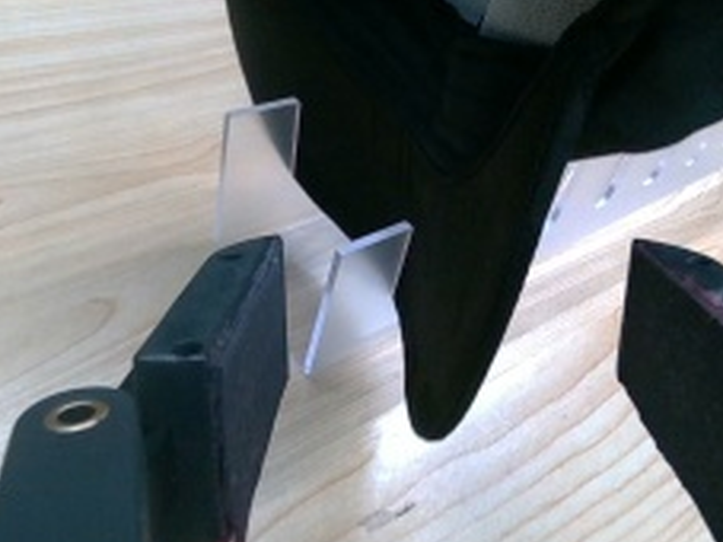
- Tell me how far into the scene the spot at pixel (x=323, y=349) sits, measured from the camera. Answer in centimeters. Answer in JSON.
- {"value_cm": 23.7}
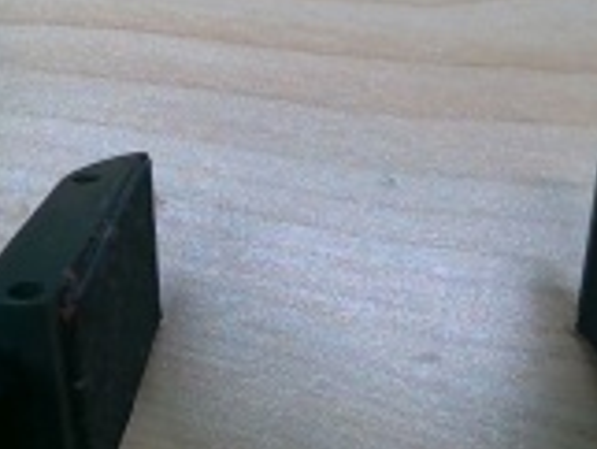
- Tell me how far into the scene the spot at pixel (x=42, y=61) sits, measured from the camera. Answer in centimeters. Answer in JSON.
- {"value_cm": 12.7}
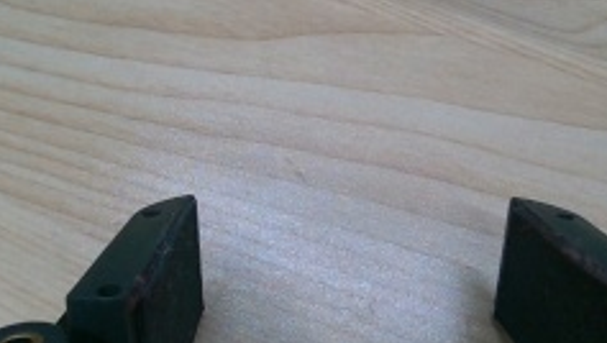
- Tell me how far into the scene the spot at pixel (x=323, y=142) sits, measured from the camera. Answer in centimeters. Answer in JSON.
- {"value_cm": 12.7}
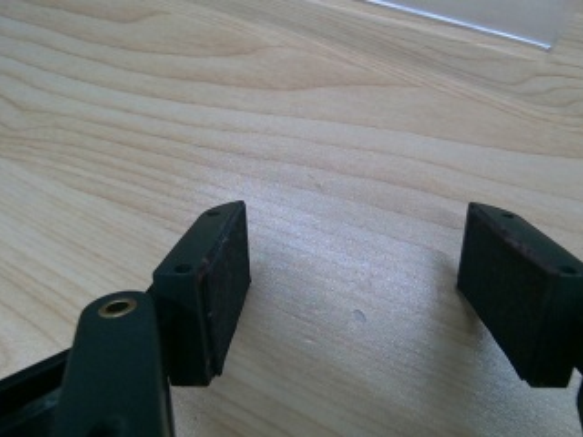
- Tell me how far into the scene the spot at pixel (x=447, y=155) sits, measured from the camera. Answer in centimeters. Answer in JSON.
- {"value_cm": 12.4}
